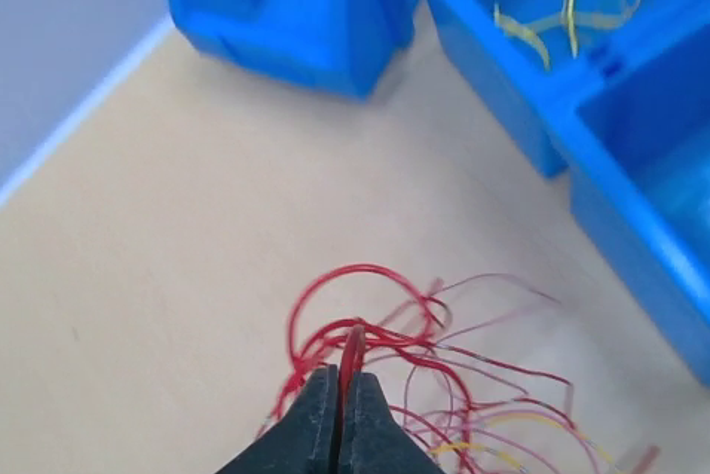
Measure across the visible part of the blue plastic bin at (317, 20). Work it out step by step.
Real size: about 16.8 cm
Edge pixels: (176, 25), (412, 25)
Apparent size = 412 - 176 = 236 px
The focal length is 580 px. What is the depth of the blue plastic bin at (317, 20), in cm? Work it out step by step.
Distance = focal length * real size / apparent size = 580 * 16.8 / 236 = 41.3 cm
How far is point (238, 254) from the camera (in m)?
0.415
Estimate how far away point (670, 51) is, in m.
0.250
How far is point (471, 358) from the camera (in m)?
0.350
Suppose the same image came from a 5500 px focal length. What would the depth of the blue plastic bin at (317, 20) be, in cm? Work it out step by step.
Distance = focal length * real size / apparent size = 5500 * 16.8 / 236 = 391.5 cm
